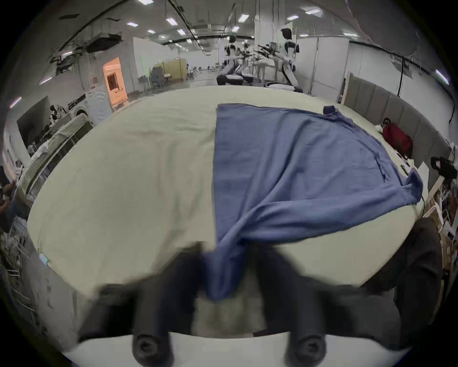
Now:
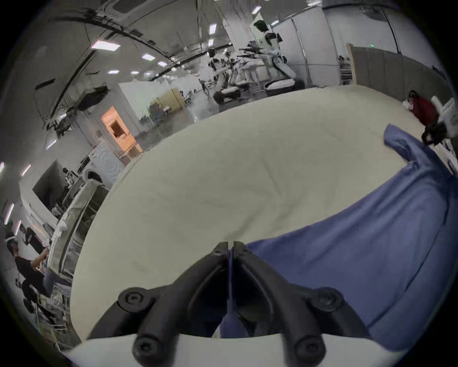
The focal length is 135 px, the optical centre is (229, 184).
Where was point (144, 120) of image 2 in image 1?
[142, 79]
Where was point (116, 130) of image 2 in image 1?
[110, 82]
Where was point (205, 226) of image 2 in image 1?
[205, 117]
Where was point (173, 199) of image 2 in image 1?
[181, 110]
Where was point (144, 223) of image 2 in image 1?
[152, 119]
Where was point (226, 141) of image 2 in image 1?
[225, 96]
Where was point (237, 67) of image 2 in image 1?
[249, 60]
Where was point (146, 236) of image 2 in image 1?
[155, 123]
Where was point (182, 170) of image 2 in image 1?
[189, 102]
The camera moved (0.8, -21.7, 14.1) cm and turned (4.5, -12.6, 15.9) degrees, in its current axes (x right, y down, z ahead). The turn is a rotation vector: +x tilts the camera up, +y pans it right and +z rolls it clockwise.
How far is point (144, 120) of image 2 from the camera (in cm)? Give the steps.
Match in image 1: (142, 79)
Lens distortion: too large to triangulate
Depth ≈ 509.0 cm
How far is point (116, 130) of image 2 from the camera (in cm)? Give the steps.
Match in image 1: (110, 82)
Lens distortion: too large to triangulate
Depth ≈ 487.2 cm
